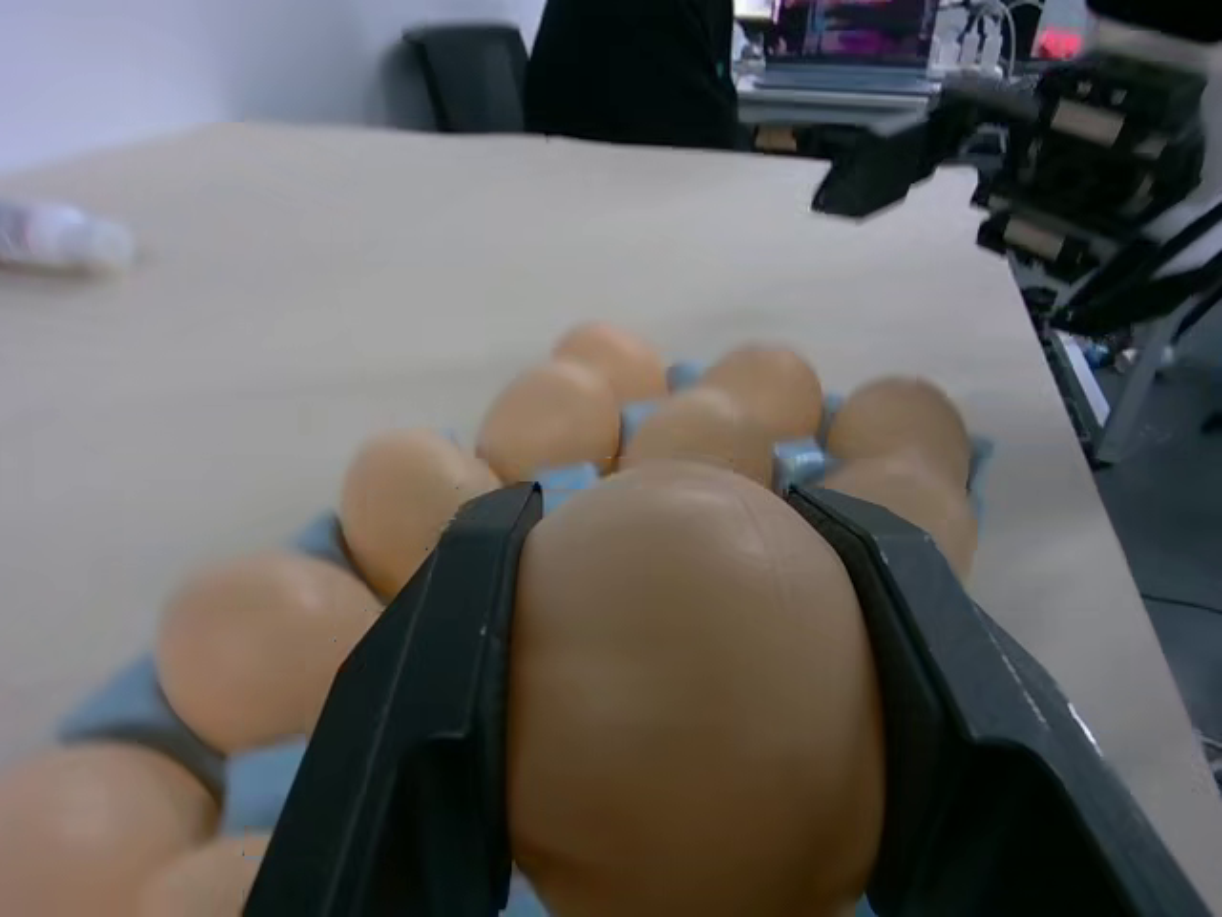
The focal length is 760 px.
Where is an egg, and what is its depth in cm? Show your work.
Location: (256, 635)
Opposite edges: (199, 737), (303, 556)
Span in the image = √((303 - 199)² + (737 - 556)²) = 209 px
Physical span ≈ 3.8 cm
Distance from the camera = focal length × physical span / span in the image = 760 × 3.8 / 209 = 13.8 cm
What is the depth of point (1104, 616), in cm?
20.7
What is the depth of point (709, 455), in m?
0.20
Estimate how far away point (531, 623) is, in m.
0.07
